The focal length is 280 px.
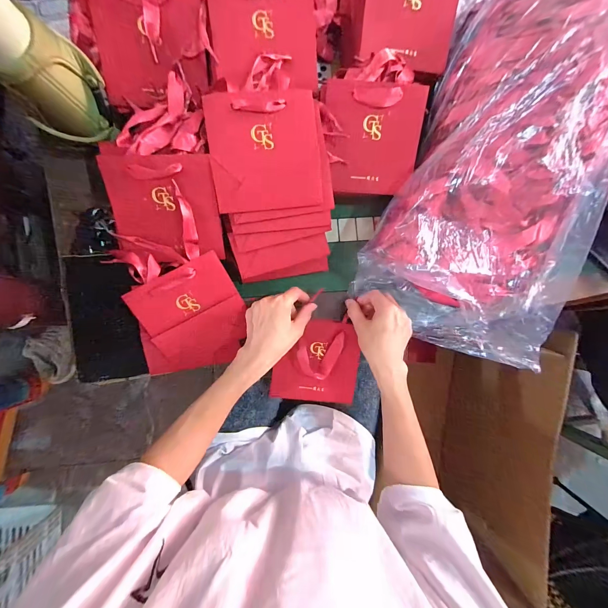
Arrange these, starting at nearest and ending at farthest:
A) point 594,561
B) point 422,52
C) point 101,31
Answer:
1. point 101,31
2. point 422,52
3. point 594,561

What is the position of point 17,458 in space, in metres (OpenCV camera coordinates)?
(-0.830, 0.448, 0.810)

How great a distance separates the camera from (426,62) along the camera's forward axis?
1.423 feet

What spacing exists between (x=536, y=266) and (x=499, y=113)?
0.224 meters

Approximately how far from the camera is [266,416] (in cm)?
52.1

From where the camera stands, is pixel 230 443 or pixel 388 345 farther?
pixel 230 443

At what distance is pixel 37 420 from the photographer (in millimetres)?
835

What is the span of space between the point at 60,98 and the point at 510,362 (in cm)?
75.0

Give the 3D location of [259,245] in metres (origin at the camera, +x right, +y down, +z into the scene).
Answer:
(-0.065, -0.086, 0.411)

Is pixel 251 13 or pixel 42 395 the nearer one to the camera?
pixel 251 13

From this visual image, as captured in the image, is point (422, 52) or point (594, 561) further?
point (594, 561)

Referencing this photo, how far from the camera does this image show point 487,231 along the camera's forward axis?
0.404 m

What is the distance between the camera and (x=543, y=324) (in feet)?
1.400

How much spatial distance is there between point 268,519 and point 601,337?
2.889ft

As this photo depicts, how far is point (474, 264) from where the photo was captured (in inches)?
15.63

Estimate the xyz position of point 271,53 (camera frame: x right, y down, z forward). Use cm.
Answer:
(-4.3, -33.7, 37.7)

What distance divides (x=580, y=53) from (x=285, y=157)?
38.1 cm

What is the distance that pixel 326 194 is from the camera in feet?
1.259

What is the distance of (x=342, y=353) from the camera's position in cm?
46.3

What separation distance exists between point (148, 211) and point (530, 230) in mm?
549

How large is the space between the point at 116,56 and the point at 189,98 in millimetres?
100

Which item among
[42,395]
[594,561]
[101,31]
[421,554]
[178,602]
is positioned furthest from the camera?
[42,395]

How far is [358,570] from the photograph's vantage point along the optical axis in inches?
10.37
